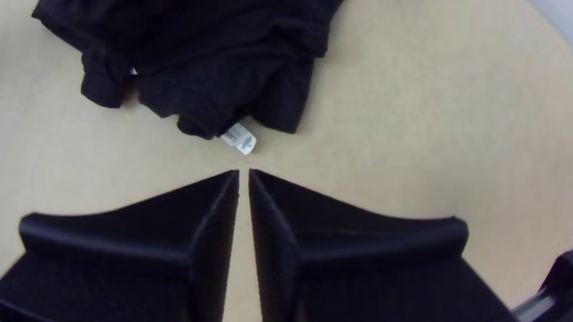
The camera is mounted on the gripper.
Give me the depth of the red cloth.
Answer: Red cloth not found
For this image, determine the depth of pixel (45, 95).
Answer: Around 24.8 centimeters
Where in the image do you see the shirt, and how far from the camera (in centimeters)?
Answer: (246, 3), 21.3 centimeters
How far do you reckon the white tag near (239, 139) is from pixel (93, 90)?
Answer: Around 14.5 centimeters
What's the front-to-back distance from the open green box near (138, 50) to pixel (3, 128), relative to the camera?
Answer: Not in view
